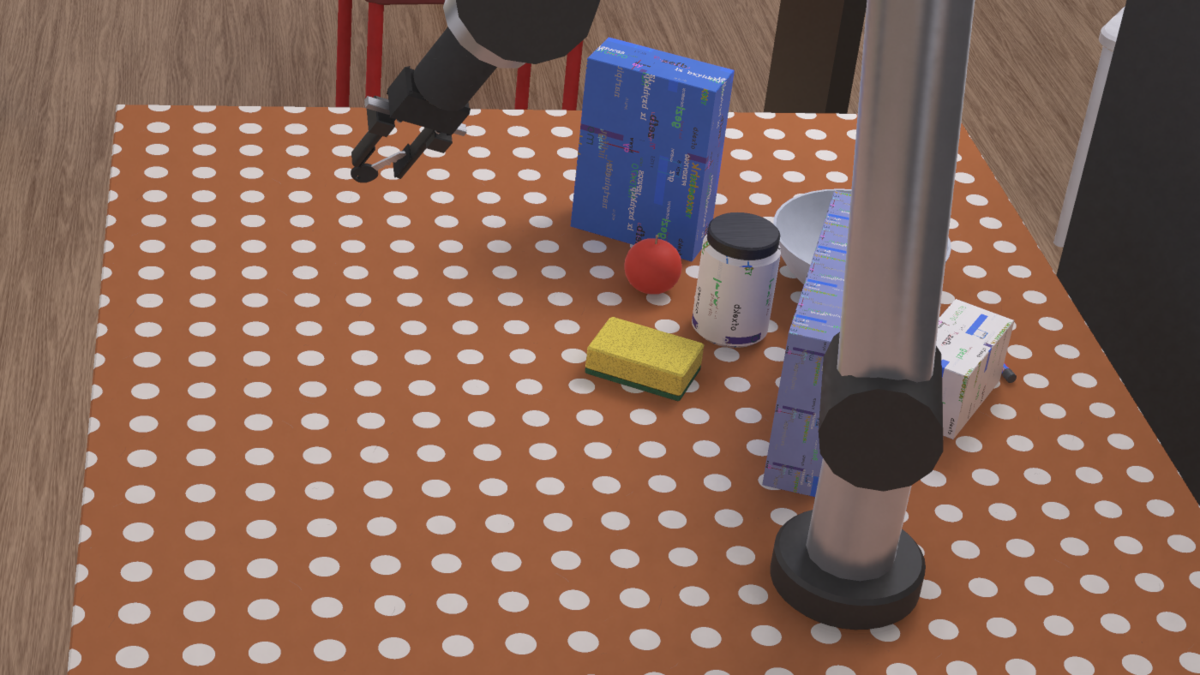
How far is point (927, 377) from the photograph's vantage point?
1680 mm

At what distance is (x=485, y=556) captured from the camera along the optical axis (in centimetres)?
181.4

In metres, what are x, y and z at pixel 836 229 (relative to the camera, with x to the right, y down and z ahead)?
(0.230, -0.106, 2.005)

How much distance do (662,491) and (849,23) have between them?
1822 millimetres

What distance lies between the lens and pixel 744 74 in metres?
4.598

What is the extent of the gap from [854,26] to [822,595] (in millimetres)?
1973

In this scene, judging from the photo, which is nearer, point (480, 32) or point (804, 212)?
point (480, 32)

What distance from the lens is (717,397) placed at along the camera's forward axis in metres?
2.052

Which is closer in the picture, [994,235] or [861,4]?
[994,235]

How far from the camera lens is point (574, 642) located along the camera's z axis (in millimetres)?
1732

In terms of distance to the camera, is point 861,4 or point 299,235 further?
point 861,4

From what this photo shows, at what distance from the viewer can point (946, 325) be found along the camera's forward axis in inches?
81.16

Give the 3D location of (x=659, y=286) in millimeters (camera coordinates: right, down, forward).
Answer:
(63, -54, 2173)

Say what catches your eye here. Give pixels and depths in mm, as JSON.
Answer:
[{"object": "key", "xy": [371, 170], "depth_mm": 1664}, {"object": "box", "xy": [806, 360], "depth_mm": 1852}]

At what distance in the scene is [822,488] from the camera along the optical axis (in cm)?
176.0

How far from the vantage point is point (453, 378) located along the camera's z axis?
203.6cm

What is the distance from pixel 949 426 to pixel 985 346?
88 mm

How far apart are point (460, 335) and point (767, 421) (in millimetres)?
327
